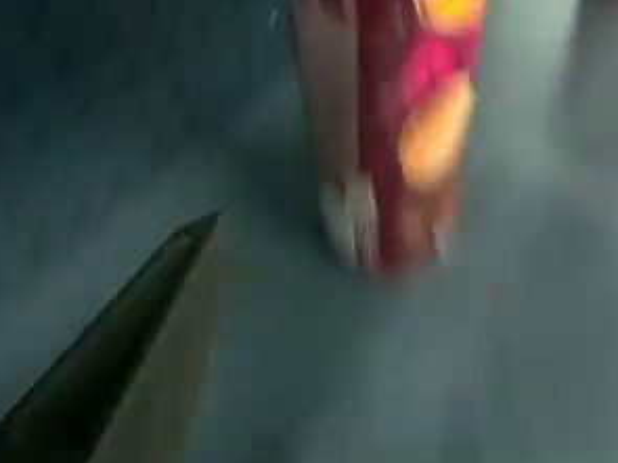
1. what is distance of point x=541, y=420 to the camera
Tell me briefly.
The camera sees point x=541, y=420 at a depth of 10.7 in.
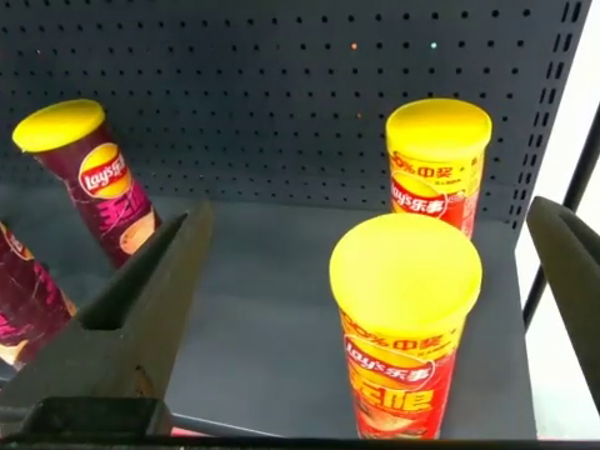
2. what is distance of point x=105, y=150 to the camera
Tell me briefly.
The camera sees point x=105, y=150 at a depth of 13.5 in.
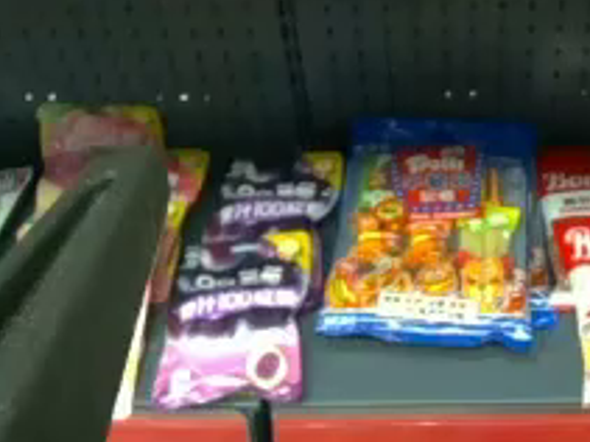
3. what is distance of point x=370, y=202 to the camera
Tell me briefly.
The camera sees point x=370, y=202 at a depth of 29.6 in.
